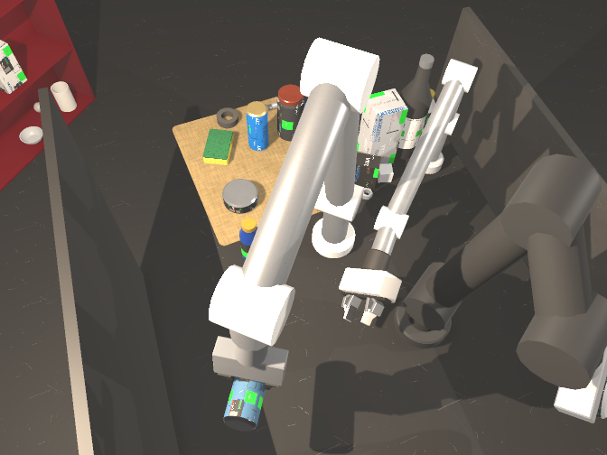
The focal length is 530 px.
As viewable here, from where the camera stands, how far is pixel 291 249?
0.65 meters

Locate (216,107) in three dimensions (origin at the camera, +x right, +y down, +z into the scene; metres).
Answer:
(-0.389, -0.536, 2.366)

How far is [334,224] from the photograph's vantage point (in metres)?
1.13

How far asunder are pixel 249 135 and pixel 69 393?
1.04 metres

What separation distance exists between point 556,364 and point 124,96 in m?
2.21

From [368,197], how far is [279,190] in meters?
0.68

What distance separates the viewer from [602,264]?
1105 mm

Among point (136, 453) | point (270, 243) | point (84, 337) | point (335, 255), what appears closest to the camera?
point (270, 243)

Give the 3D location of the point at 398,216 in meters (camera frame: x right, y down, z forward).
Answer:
(0.193, -0.023, 1.057)

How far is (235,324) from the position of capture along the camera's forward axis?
63.0cm

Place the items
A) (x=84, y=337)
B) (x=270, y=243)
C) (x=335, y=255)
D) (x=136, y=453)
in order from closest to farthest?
(x=270, y=243) < (x=84, y=337) < (x=136, y=453) < (x=335, y=255)

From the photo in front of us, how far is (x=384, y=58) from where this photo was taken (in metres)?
2.58

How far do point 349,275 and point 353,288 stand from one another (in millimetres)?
37

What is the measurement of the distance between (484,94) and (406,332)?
673 millimetres

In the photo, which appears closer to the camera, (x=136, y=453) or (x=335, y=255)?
(x=136, y=453)

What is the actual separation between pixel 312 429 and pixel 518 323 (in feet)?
1.67

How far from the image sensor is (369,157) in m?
1.27

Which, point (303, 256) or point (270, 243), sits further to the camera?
point (303, 256)

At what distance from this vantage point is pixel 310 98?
26.42 inches

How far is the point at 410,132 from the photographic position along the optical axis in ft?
4.25

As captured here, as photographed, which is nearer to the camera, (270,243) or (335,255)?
(270,243)

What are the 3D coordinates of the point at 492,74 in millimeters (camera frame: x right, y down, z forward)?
(472, -382, 1300)

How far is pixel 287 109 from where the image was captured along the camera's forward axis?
1.29 meters
